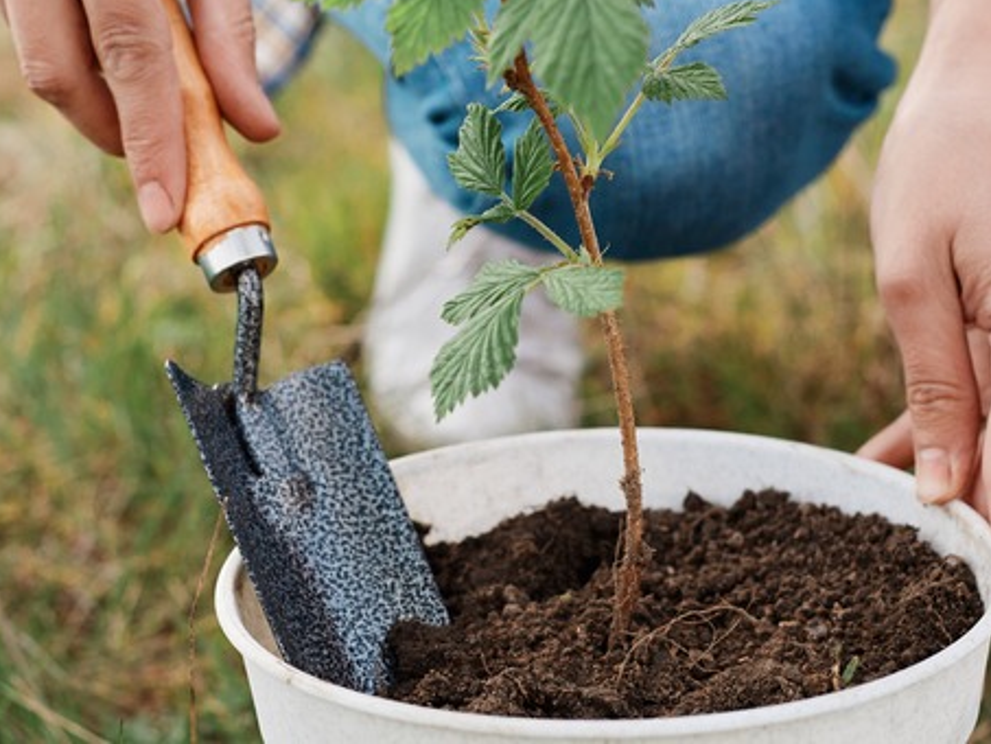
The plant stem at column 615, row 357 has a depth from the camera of 683 mm.
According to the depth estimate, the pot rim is 604 mm from the camera.
